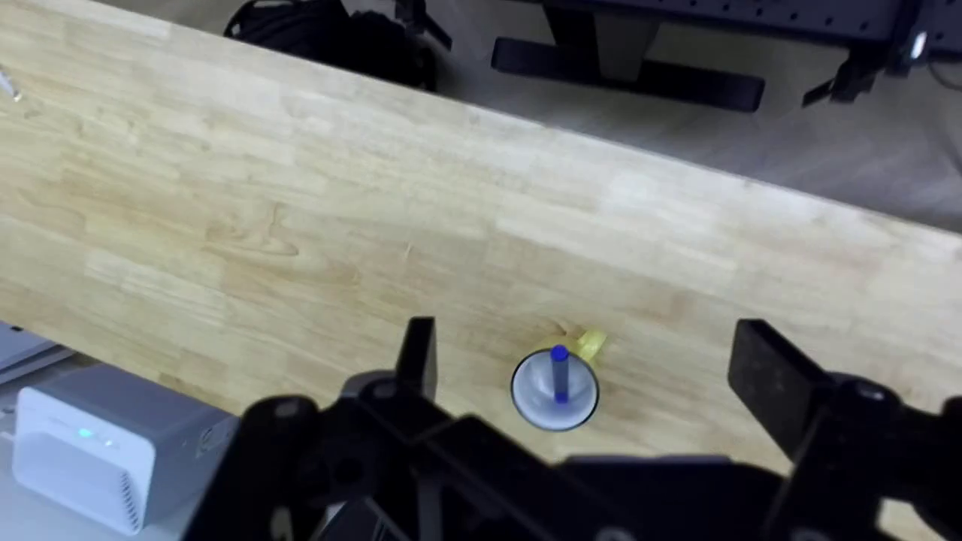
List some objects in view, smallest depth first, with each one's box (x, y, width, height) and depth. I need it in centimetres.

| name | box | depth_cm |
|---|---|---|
| blue marker | [550, 345, 20, 59] | 57.1 |
| white box device | [13, 364, 224, 171] | 110.8 |
| black backpack | [224, 0, 213, 92] | 123.7 |
| black metal stand | [492, 6, 272, 106] | 135.0 |

